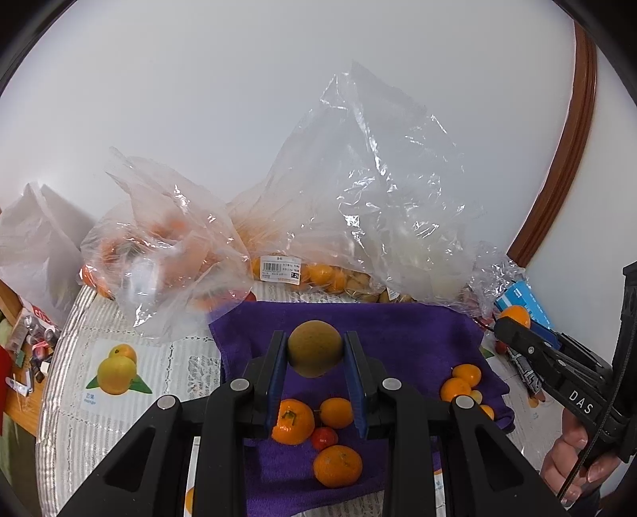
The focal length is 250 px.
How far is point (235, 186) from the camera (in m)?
0.346
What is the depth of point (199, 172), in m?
0.318
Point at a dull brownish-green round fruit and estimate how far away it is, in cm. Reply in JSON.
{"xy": [315, 348], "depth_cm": 10.4}
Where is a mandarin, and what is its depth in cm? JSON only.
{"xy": [337, 465], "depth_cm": 15.5}
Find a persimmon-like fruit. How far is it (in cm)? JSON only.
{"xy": [292, 422], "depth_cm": 17.5}
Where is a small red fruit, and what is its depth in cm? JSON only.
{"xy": [323, 438], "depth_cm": 18.2}
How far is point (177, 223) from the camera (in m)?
0.181
